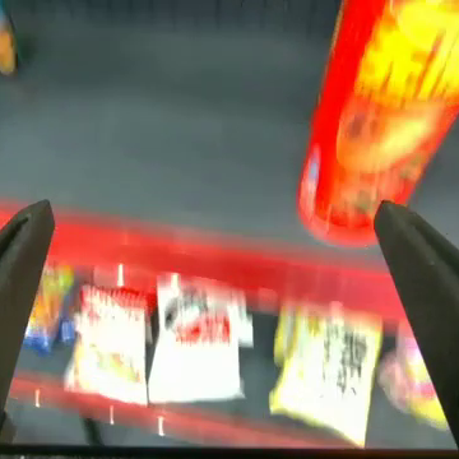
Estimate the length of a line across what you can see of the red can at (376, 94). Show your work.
Real span: about 6.3 cm
Opposite edges: (328, 66), (444, 133)
Apparent span = sqrt((444 - 328)^2 + (133 - 66)^2) = 134 px
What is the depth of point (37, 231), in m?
0.115
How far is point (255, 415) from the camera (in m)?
0.600
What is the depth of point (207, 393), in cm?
61.1
